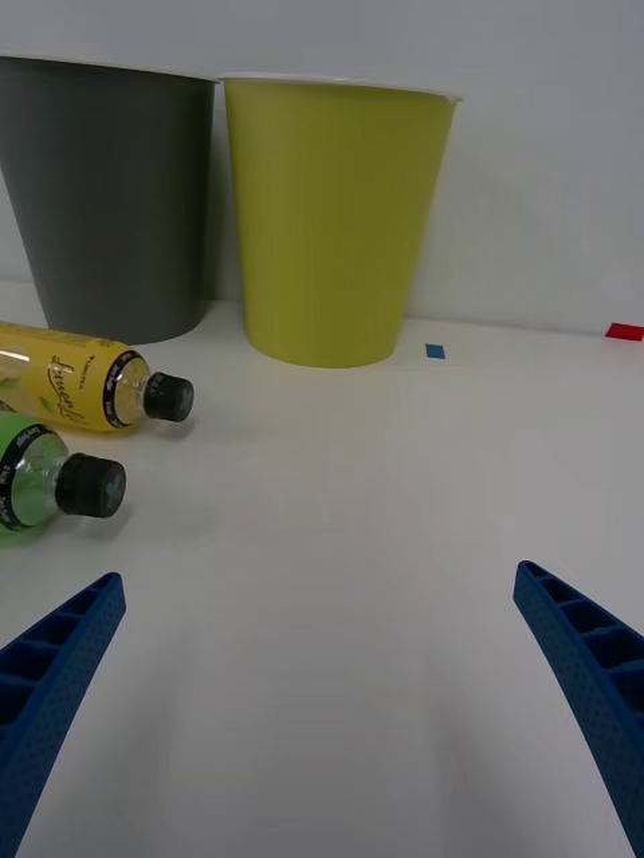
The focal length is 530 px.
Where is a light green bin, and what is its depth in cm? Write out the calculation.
Position in the image: (336, 220)
Edge pixels: (324, 368), (340, 85)
Span in pixels = √((340 − 324)² + (368 − 85)²) = 283 px
Physical span ≈ 22.7 cm
Distance from the camera = focal length × physical span ÷ span in pixels = 530 × 22.7 ÷ 283 = 42.5 cm
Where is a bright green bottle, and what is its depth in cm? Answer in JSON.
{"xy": [36, 483], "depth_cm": 25.7}
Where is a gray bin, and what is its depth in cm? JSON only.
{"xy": [112, 201], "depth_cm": 43.2}
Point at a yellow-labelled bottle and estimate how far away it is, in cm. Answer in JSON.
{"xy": [78, 376], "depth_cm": 33.7}
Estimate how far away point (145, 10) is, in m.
0.495
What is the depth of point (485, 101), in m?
0.520
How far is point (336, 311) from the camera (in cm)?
47.0
